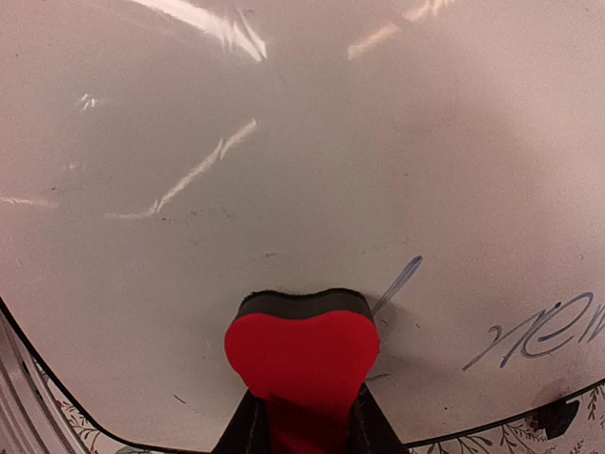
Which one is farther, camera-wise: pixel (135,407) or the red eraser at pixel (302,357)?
pixel (135,407)
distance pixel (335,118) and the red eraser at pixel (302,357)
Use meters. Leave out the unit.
0.058
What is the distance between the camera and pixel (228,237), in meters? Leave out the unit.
0.084
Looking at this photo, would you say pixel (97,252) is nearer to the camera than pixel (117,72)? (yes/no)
no
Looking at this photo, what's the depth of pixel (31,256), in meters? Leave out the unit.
0.089
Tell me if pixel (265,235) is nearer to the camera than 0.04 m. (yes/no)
no
